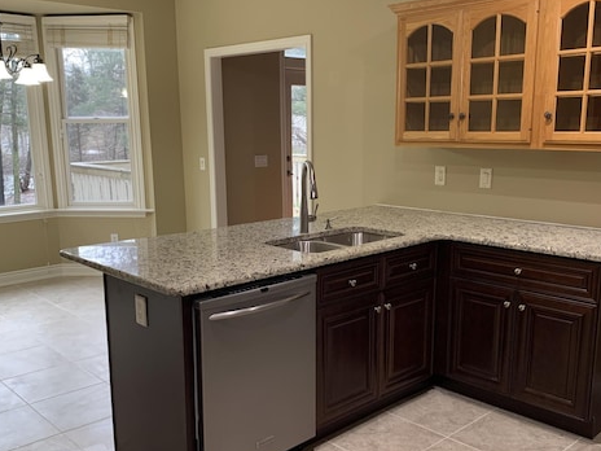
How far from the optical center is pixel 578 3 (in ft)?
9.55

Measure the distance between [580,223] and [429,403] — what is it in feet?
4.09

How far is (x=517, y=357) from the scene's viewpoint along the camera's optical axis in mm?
3024

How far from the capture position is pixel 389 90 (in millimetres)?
4143

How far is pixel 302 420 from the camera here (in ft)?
8.74

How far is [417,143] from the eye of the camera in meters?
3.63

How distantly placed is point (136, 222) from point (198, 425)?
3858 millimetres

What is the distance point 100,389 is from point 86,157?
303 cm

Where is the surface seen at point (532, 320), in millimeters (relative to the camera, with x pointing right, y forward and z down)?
(1102, 2942, 451)

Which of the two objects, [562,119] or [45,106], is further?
[45,106]

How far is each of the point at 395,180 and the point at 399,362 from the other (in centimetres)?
143

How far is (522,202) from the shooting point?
355cm

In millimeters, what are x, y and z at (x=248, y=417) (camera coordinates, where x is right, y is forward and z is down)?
(-207, 2447, 761)

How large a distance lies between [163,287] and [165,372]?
39 cm

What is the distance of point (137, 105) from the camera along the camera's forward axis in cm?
578

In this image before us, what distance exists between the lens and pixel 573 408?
9.37 feet

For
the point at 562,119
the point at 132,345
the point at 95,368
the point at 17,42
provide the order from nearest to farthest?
the point at 132,345
the point at 562,119
the point at 95,368
the point at 17,42

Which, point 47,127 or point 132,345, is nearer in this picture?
point 132,345

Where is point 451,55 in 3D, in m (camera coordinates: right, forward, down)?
(0.82, 3.44, -0.92)

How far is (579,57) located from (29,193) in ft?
15.9

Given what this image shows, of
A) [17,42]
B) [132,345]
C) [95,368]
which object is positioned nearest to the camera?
[132,345]

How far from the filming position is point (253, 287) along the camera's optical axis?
7.93 ft

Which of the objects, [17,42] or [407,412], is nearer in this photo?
[407,412]
